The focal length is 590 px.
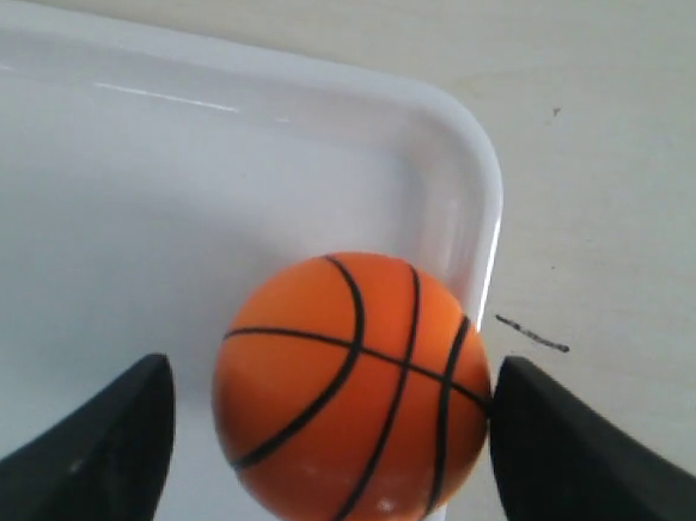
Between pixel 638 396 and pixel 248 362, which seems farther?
pixel 638 396

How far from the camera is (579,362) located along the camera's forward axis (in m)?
0.167

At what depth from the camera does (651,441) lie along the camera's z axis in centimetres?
17.1

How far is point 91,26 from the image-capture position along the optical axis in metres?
0.149

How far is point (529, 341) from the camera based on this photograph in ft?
0.545

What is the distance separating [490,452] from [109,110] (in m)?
0.124

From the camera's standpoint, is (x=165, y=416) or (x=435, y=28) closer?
(x=165, y=416)

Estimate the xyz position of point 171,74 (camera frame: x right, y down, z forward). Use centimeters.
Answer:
(-4.6, -4.8, 15.2)

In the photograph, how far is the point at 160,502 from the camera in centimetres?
16.5

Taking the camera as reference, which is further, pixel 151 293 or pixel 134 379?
pixel 151 293

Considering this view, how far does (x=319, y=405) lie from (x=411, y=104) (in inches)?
3.36

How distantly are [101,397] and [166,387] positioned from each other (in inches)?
0.63

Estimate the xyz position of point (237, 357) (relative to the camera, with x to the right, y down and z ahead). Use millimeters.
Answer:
(-21, 19, 113)

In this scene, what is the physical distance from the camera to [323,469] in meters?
0.104

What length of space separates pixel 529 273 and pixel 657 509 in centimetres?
9.9

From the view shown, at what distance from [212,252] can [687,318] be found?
0.133m

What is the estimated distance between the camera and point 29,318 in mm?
158

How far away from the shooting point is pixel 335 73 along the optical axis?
0.153 meters

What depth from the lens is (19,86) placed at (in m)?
0.152

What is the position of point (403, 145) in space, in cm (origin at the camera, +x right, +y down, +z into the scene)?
(1.5, -3.1, 15.7)
